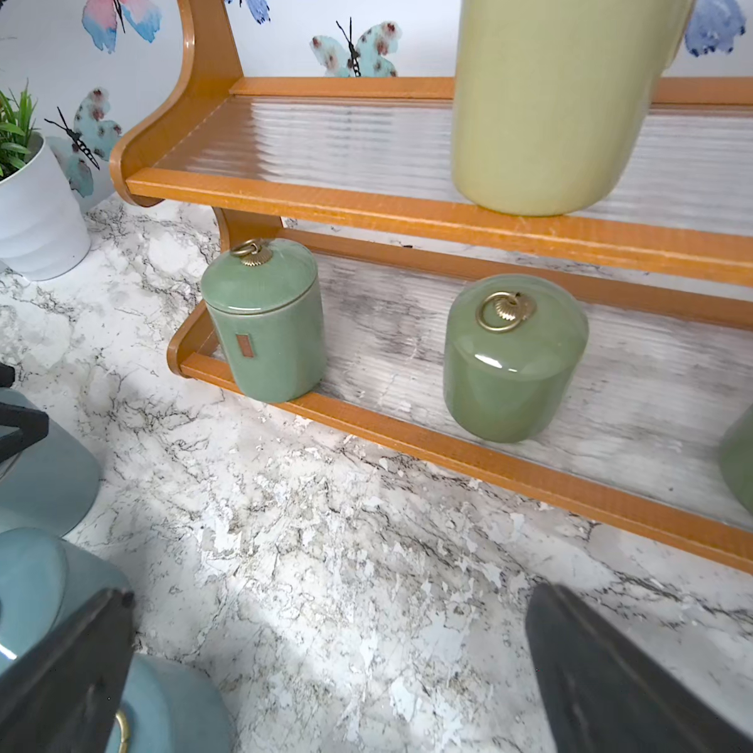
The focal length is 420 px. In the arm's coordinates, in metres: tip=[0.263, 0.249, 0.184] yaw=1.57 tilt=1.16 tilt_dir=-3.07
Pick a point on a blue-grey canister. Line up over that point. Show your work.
Blue-grey canister: at (38, 490)
Going straight down, the gripper lands at: (372, 691)
Error right in the picture: about -0.201 m
Error up in the picture: about 0.095 m
Picture right, in the arm's axes = (cos(yaw), sin(yaw)) = (cos(1.57), sin(1.57)) = (0.001, 1.000)
Picture up, in the arm's axes = (-sin(yaw), cos(yaw)) = (-1.000, 0.001)
Move = error right * picture right + error up * picture up = -0.201 * (0.001, 1.000) + 0.095 * (-1.000, 0.001) = (-0.095, -0.201) m
New position = tip + move = (0.263, 0.249) + (-0.095, -0.201) = (0.168, 0.048) m
Distance to move = sqrt((-0.095)^2 + (-0.201)^2) = 0.222 m
Lined up before the move (within 0.02 m)? 0.222 >= 0.02, so no
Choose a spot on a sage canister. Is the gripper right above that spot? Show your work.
Sage canister: at (515, 320)
Going straight down, the gripper lands at: (372, 691)
Error right in the picture: about 0.093 m
Error up in the picture: about 0.142 m
Picture right, in the arm's axes = (cos(yaw), sin(yaw)) = (cos(1.57), sin(1.57)) = (0.001, 1.000)
Picture up, in the arm's axes = (-sin(yaw), cos(yaw)) = (-1.000, 0.001)
Move = error right * picture right + error up * picture up = 0.093 * (0.001, 1.000) + 0.142 * (-1.000, 0.001) = (-0.142, 0.093) m
New position = tip + move = (0.263, 0.249) + (-0.142, 0.093) = (0.121, 0.342) m
Distance to move = sqrt((-0.142)^2 + 0.093^2) = 0.170 m
Lined up (within 0.02 m)? 0.170 >= 0.02, so no
